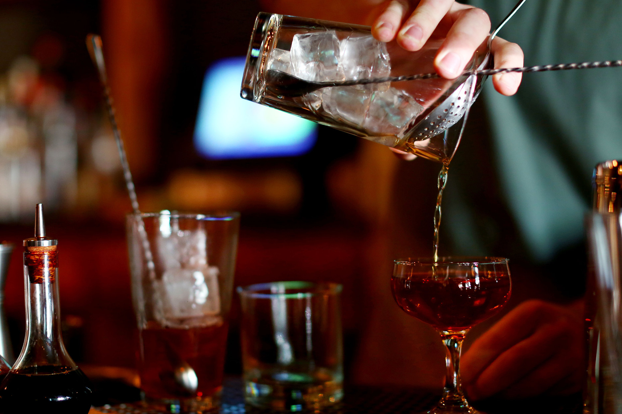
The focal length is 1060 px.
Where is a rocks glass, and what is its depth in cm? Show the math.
Pixel: (292, 345)
Edge pixels: (288, 282), (295, 410)
Apparent span = sqrt((295 - 288)**2 + (410 - 282)**2) = 128 px
Actual span ~ 9.9 cm
Depth = focal length * actual span / apparent span = 1060 * 9.9 / 128 = 82.0 cm
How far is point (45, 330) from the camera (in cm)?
72.6
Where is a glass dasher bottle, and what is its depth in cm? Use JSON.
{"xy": [44, 353], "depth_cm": 72.5}
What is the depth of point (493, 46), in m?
0.775
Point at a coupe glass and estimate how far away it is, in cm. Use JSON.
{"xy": [452, 318], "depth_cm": 76.0}
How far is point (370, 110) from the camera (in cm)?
75.1
